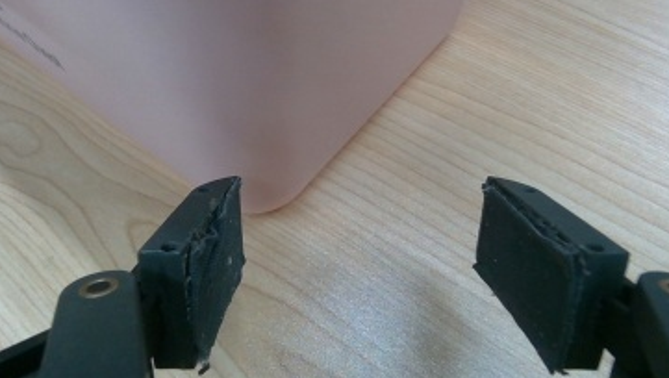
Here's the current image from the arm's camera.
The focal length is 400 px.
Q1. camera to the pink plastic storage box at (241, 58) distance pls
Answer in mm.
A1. 73

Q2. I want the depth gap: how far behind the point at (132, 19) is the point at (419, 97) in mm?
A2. 100

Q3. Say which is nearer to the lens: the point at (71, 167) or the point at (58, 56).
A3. point at (58, 56)

